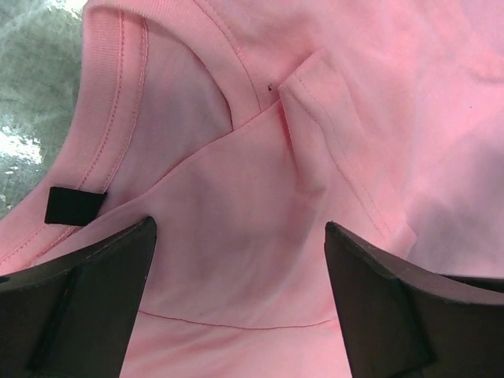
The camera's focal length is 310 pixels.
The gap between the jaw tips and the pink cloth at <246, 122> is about 0.05 m.
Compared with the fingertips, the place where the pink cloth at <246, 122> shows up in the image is higher.
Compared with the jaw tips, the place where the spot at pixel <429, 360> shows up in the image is lower.
